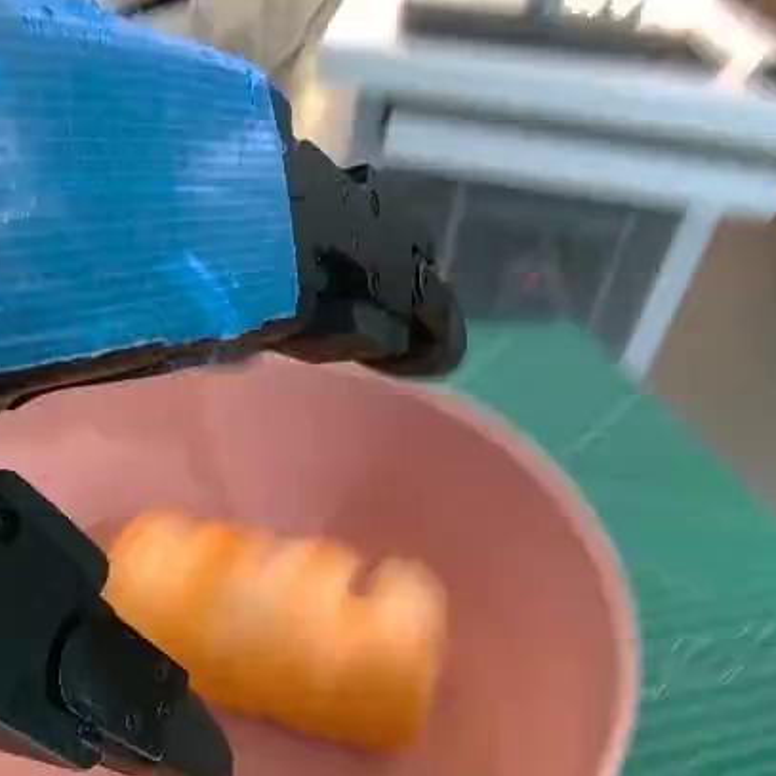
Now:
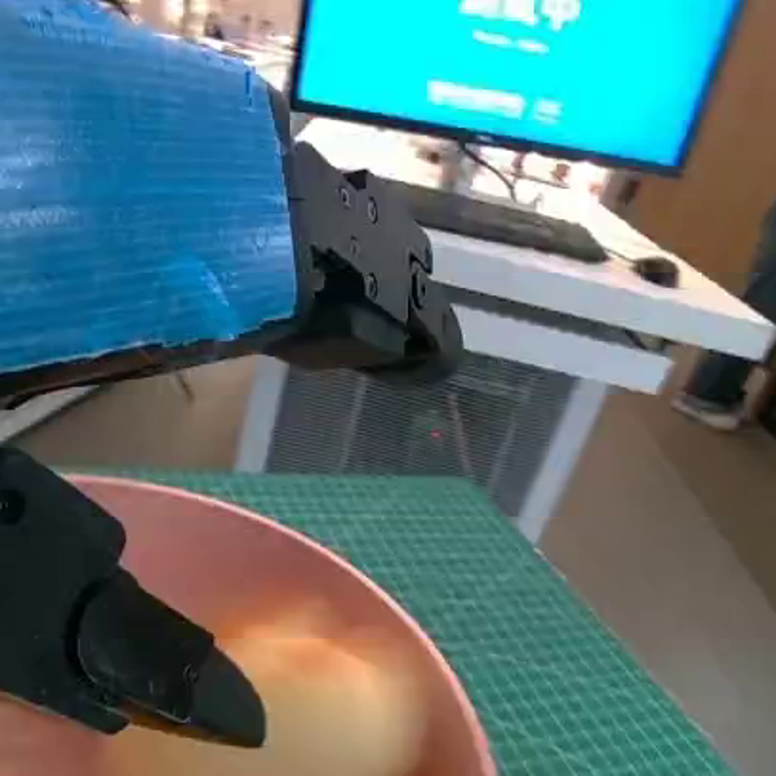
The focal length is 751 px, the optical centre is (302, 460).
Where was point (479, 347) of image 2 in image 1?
[575, 186]
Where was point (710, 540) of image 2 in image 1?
out of view
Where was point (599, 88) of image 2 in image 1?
out of view
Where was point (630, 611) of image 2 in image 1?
[743, 451]
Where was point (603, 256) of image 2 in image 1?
[718, 60]
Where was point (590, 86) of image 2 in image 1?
out of view
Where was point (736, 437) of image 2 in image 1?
out of view
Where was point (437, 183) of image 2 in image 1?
[521, 5]
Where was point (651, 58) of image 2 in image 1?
out of view
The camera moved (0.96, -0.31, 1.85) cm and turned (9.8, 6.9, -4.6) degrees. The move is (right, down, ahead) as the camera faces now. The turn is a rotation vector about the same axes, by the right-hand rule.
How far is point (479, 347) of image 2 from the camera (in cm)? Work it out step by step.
Same point in image 1: (575, 186)
Lens distortion: small
Corrected for the turn = (575, 186) rotated by (-9.8, -6.9, 4.6) degrees = (481, 348)
Parallax in x = 481 - 479 = 2 px, too small to triangulate
Estimated depth ≈ 104.0 cm
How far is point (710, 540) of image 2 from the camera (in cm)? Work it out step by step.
Same point in image 1: out of view, so can't triangulate
Estimated depth ≈ 203.5 cm
